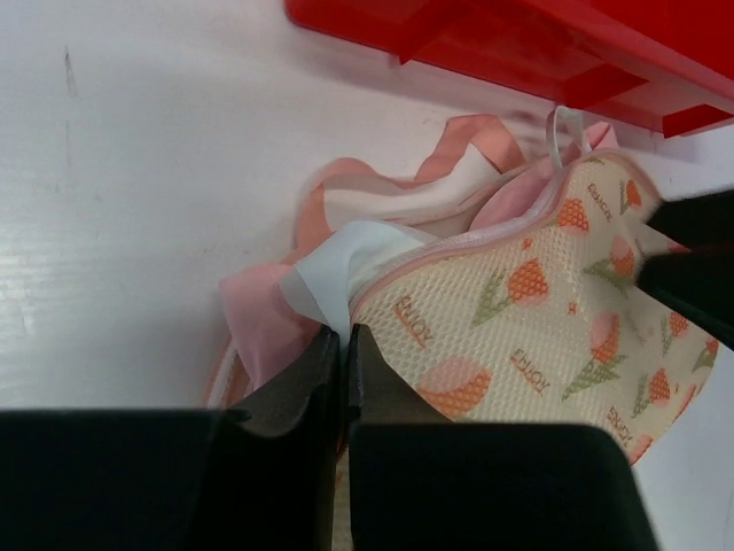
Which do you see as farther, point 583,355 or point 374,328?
point 583,355

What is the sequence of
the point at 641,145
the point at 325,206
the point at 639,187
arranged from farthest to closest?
the point at 641,145, the point at 639,187, the point at 325,206

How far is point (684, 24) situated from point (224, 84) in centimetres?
44.4

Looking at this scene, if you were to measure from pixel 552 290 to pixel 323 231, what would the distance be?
10.1 cm

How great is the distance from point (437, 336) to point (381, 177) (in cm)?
9.7

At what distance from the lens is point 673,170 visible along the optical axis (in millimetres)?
415

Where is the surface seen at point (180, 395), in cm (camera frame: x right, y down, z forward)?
(-6.7, 4.3, 16.2)

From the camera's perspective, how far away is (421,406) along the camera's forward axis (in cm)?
8.1

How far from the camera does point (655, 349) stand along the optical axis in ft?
0.73

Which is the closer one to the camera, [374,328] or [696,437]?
[374,328]

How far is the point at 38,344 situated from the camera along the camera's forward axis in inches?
5.54

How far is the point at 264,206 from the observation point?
187mm

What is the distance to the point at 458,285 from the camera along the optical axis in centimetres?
16.6

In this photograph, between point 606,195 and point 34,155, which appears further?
point 606,195

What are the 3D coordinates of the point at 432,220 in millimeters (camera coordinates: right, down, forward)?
(36, -30, 237)

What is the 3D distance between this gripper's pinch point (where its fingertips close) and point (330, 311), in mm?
12

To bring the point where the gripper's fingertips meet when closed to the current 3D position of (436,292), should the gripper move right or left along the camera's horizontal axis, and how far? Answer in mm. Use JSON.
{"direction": "right", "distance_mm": 31}

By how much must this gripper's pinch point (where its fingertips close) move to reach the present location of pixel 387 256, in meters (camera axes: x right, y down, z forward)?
(0.014, -0.025, 0.010)

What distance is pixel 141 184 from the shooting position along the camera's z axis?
162mm

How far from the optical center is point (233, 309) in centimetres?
15.1

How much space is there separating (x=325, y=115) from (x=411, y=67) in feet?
0.22

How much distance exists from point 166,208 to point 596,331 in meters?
0.19

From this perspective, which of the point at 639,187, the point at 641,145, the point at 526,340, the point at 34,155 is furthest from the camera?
the point at 641,145

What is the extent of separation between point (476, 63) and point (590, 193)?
0.323 feet

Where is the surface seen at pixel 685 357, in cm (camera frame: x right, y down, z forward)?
(17.1, 4.2, 23.7)

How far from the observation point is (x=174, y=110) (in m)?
0.17

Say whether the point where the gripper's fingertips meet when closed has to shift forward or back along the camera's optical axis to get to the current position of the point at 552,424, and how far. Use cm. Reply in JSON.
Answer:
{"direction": "back", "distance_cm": 11.6}
